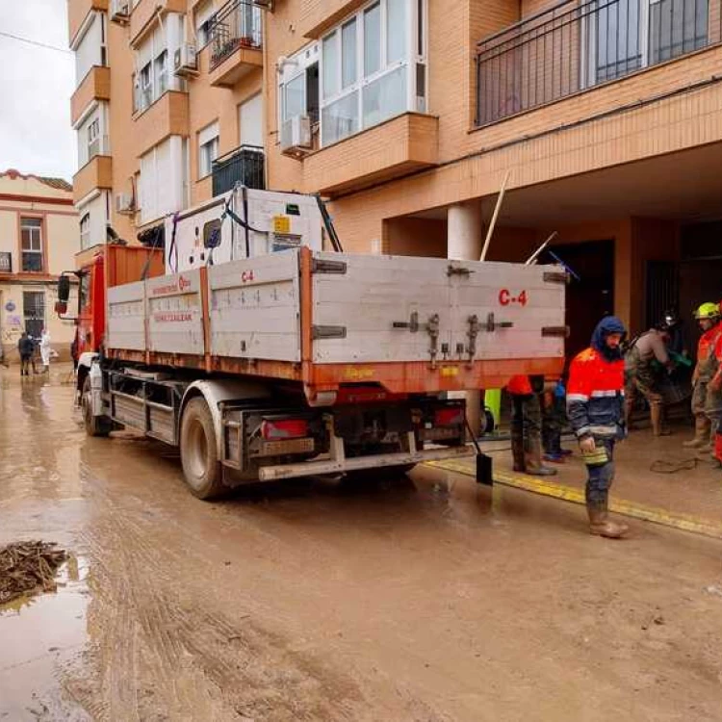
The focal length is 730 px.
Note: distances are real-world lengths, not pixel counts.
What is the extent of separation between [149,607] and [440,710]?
1989 mm

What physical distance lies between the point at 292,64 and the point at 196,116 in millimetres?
6317

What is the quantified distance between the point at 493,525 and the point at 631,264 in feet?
22.5

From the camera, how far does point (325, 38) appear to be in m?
12.5

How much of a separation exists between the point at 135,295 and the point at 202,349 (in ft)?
8.20

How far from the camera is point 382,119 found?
1109 cm

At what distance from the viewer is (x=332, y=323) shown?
5332mm

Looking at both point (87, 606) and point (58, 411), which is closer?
point (87, 606)

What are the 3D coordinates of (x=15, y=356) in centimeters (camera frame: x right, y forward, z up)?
(-1647, 3491, 21)

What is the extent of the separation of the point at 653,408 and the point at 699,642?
22.8 ft

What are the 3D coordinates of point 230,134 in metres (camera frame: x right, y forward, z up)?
(-3.15, 17.69, 5.48)

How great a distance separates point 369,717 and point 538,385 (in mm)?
4119

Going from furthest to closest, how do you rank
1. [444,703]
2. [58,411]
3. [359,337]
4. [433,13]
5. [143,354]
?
[58,411] > [433,13] > [143,354] > [359,337] > [444,703]

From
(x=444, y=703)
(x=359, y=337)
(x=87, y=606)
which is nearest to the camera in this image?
(x=444, y=703)

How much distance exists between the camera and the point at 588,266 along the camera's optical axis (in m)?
13.5

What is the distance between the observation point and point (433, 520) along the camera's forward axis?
20.7 ft

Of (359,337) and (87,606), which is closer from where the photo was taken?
(87,606)

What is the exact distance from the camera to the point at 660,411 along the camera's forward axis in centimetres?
1041

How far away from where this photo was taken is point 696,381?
922 centimetres

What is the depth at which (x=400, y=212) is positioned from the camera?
36.8 ft

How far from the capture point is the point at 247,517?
646cm

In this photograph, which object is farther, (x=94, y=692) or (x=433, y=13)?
(x=433, y=13)

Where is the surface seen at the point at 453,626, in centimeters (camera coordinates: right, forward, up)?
(52, 413, -150)
